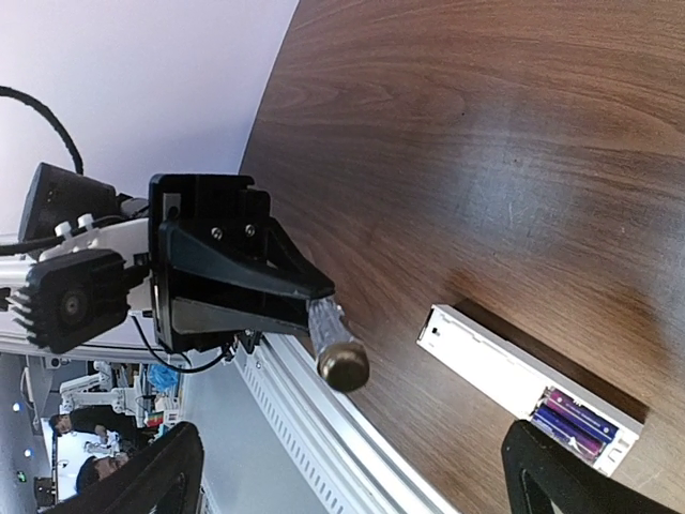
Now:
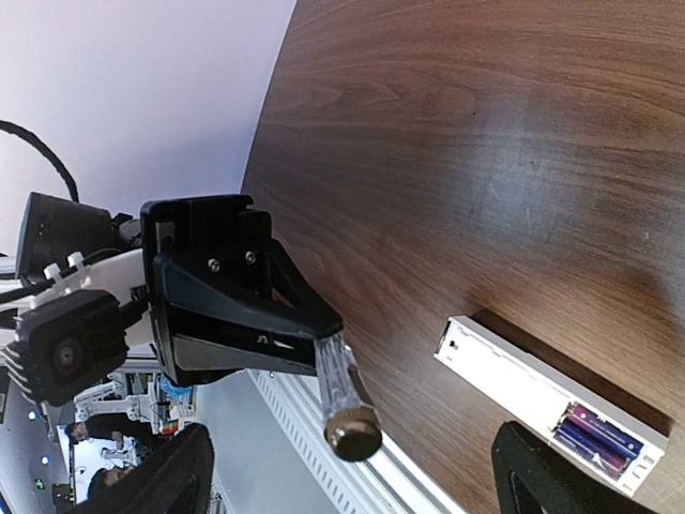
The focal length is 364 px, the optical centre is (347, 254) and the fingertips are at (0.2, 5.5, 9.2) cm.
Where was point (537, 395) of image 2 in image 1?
[515, 379]
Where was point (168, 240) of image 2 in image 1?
[174, 210]
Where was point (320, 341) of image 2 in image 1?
[313, 300]
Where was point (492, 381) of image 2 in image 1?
[472, 366]
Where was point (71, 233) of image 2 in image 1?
[78, 202]
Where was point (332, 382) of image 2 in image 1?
[324, 328]
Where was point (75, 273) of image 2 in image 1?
[84, 233]
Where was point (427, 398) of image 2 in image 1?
[410, 386]
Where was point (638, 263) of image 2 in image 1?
[614, 256]
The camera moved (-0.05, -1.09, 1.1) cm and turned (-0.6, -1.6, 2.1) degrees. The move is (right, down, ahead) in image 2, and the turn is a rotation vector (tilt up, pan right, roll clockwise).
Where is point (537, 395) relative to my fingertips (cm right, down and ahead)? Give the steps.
Same point in image 1: (515, 379)
Lens distortion: too large to triangulate
Depth by eye ≈ 16.4 cm
Right of the camera ≈ 10.0 cm
Down from the camera ≈ 7.4 cm
Offset = (right, down, depth) - fingertips = (10.0, 7.4, 16.4) - (0.2, 5.5, 9.2) = (9.8, 1.9, 7.2) cm
Would the fingertips close on that exact spot? no
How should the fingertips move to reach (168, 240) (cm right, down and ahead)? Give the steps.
Same point in image 1: (174, 210)
Lens distortion: too large to triangulate
Depth by eye ≈ 16.5 cm
Right of the camera ≈ -8.9 cm
Down from the camera ≈ -0.7 cm
Offset = (right, down, depth) - fingertips = (-8.9, -0.7, 16.5) - (0.2, 5.5, 9.2) = (-9.1, -6.2, 7.3) cm
Would the fingertips close on that exact spot? no
